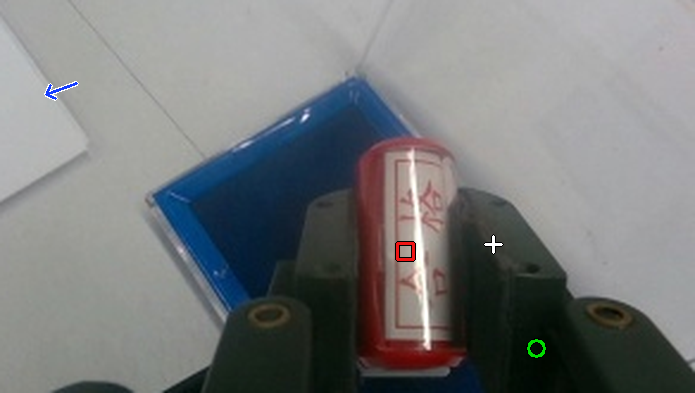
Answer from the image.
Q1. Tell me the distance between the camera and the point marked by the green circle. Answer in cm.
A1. It's 7.3 centimeters away.

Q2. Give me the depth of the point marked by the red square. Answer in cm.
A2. Maybe 8.9 centimeters.

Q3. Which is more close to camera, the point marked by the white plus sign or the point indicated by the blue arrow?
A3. The point marked by the white plus sign.

